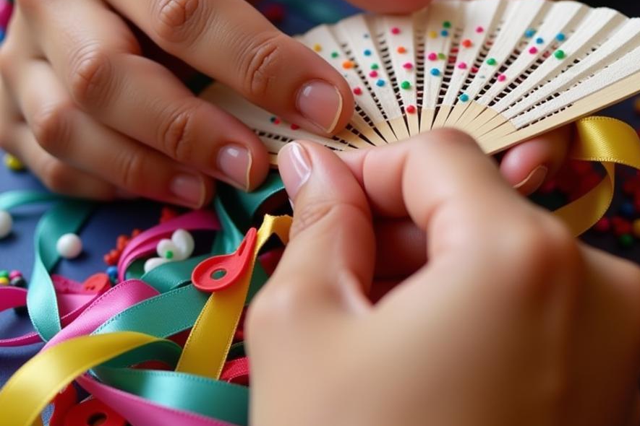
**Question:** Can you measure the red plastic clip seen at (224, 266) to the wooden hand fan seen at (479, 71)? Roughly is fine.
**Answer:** Close to 9 centimeters.

